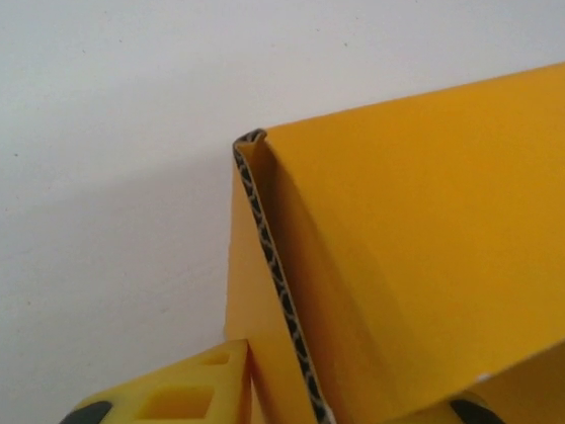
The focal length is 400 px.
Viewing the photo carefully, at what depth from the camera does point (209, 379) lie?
7.1 cm

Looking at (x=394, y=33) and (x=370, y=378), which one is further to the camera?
(x=394, y=33)

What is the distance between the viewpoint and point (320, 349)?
0.224 ft

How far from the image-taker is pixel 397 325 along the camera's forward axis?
62 millimetres

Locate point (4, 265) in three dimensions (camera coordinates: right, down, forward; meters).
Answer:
(-0.100, 0.019, 0.138)

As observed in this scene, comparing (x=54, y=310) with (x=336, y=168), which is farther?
(x=54, y=310)

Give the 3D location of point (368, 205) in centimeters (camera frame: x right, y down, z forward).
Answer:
(1.6, -0.1, 7.4)

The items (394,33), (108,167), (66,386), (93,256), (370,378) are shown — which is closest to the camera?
(370,378)

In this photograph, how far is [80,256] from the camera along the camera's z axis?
144 millimetres

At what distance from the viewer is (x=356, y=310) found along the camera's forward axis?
64 mm

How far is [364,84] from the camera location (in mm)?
216

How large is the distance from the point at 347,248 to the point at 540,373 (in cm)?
12.9

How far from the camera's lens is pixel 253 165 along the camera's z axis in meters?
0.08

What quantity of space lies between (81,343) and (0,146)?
3.73 inches

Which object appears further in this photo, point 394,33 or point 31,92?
point 394,33

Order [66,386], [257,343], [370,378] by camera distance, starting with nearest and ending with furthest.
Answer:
[370,378] < [257,343] < [66,386]

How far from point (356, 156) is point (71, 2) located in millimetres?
215

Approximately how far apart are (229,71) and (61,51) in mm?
85

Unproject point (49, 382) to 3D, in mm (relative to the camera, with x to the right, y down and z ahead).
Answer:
(-74, 54, 122)

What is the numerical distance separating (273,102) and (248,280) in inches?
5.16

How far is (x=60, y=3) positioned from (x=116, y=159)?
0.12 metres

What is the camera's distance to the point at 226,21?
0.741 feet

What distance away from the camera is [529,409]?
143 millimetres
